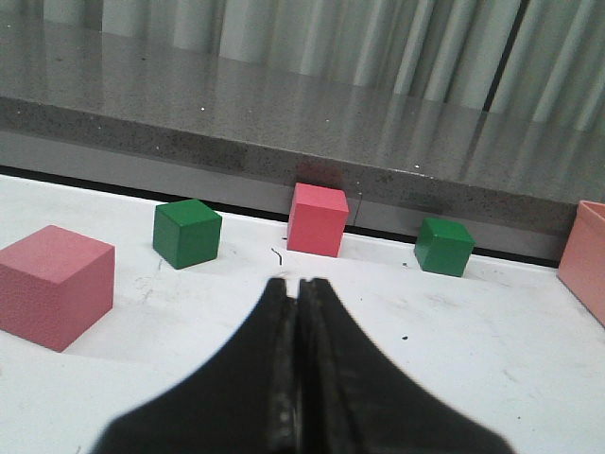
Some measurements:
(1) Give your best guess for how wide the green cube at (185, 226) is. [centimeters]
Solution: approx. 6.5 centimeters
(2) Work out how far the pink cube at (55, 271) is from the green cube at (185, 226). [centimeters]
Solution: approx. 13.4 centimeters
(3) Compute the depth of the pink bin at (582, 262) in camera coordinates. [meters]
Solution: approx. 0.550 meters
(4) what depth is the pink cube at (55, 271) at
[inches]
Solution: approx. 12.5 inches
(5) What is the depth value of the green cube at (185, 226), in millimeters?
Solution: approx. 435 millimeters
